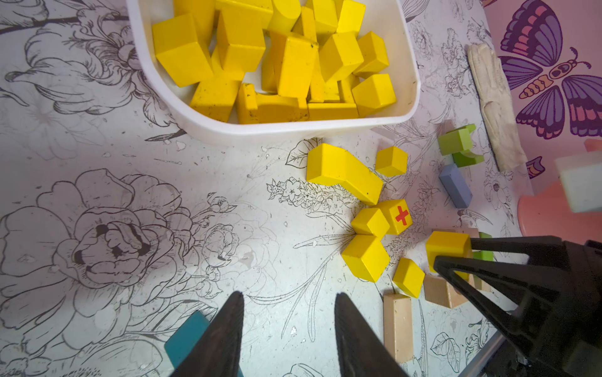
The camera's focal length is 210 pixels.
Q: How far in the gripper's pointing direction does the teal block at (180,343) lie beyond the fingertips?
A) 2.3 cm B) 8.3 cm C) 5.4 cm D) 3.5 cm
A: A) 2.3 cm
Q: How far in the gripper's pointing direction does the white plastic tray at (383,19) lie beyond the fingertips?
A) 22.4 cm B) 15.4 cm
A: A) 22.4 cm
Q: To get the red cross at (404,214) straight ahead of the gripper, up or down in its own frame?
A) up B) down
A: B) down
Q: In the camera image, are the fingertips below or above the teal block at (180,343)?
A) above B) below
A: A) above
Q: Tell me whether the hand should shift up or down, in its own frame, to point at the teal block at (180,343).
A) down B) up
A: A) down
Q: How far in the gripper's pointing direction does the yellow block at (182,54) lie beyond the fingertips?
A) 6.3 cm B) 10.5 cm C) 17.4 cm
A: B) 10.5 cm
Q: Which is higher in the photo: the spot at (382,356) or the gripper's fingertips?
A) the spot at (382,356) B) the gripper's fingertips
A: B) the gripper's fingertips
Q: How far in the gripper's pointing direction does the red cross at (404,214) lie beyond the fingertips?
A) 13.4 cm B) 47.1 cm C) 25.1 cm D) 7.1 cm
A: A) 13.4 cm
